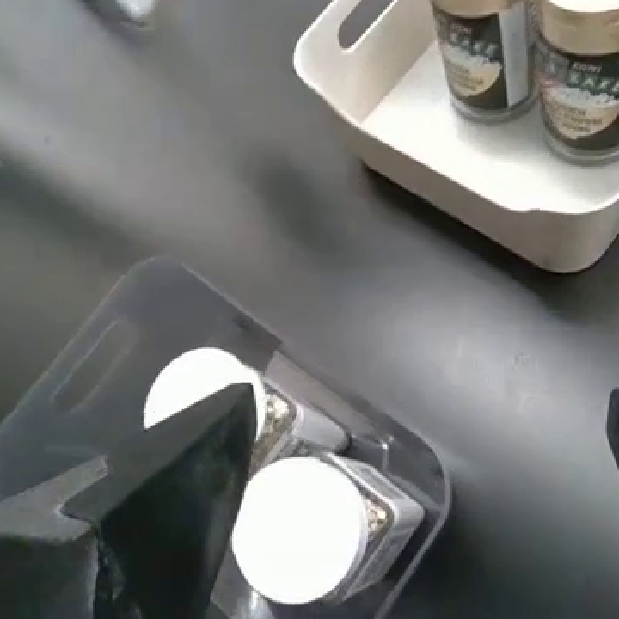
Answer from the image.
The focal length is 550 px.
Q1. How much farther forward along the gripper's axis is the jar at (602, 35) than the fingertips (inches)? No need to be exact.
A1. The jar at (602, 35) is 6 inches ahead.

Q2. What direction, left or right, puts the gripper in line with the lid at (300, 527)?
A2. Pretty sure it's left.

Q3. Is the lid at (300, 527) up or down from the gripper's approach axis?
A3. It's down in the gripper's frame.

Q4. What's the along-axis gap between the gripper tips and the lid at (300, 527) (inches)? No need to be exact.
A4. Around 2 inches forward.

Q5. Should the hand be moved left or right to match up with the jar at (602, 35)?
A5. Right for the jar at (602, 35).

